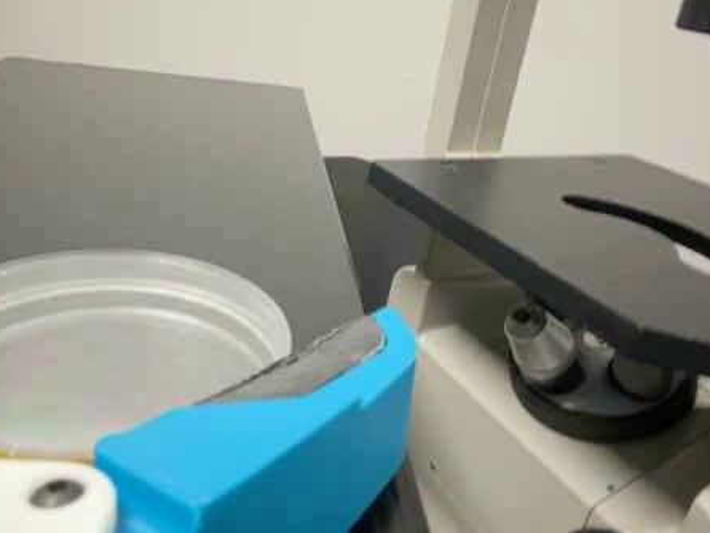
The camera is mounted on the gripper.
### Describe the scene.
A blue gripper finger with a grey pad reaches in from the bottom of the view, next to a round, translucent dish on the left. An off-white lab instrument with a flat black stage stands on the right. A grey panel and a pale wall are behind them.

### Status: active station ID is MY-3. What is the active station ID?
The active station ID is MY-3.

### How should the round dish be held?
Gently by the rim, kept level.

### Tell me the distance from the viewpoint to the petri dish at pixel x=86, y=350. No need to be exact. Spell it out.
Seven inches

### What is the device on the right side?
A microscope.

